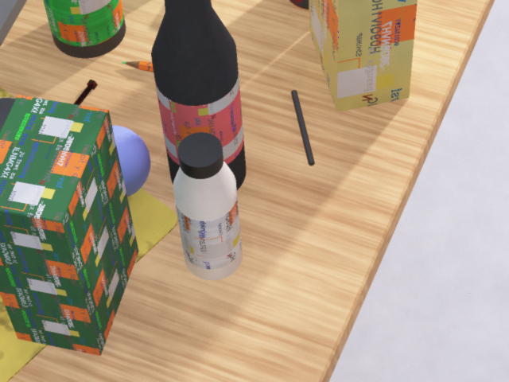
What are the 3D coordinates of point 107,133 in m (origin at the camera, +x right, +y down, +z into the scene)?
(-0.096, -0.038, 0.814)

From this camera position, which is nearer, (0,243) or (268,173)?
(0,243)

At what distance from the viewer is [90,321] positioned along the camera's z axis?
850 millimetres

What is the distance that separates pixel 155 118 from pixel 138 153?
0.289 ft

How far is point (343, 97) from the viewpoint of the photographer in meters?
1.002

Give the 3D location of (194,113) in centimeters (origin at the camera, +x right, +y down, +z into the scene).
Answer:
(-4.2, -5.5, 88.1)

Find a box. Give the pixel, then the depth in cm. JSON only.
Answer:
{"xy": [63, 224], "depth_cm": 75.9}

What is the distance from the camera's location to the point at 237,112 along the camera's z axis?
0.909m

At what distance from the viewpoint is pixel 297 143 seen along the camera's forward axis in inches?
39.29

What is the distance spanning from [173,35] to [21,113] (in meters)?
0.115

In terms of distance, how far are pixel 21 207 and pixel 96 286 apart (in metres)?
0.107

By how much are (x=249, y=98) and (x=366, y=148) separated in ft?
0.356

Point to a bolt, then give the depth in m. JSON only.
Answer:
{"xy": [86, 91], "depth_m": 1.033}

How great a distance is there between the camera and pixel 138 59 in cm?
106.0

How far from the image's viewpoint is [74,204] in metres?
0.773

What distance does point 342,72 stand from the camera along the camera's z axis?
977 mm

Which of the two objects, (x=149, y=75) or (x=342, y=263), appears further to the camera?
(x=149, y=75)

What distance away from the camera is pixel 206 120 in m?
0.889

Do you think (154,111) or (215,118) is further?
(154,111)
